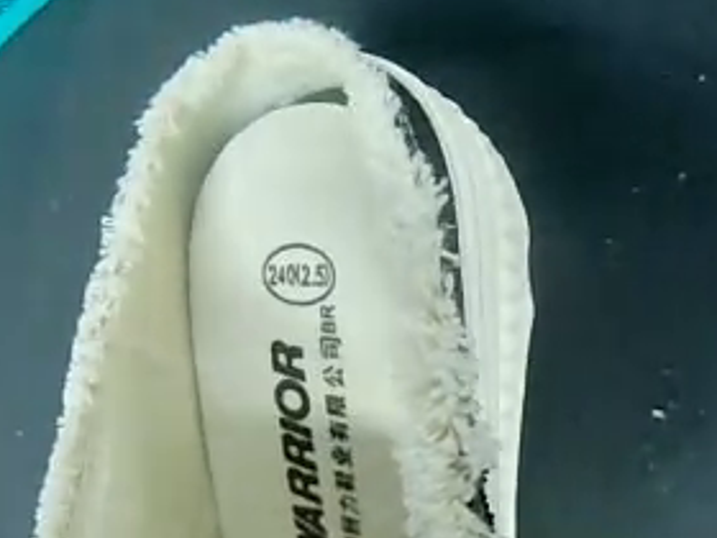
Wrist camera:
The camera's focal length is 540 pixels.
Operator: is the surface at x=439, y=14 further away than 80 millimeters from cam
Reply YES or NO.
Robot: YES
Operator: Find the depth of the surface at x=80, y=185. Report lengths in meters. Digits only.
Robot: 0.183
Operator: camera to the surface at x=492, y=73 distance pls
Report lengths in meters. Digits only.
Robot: 0.123
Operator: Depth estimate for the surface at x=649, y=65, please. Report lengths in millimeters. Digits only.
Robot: 107
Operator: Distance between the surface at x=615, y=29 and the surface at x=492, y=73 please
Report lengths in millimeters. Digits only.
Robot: 31
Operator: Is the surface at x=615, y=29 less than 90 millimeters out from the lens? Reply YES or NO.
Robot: NO
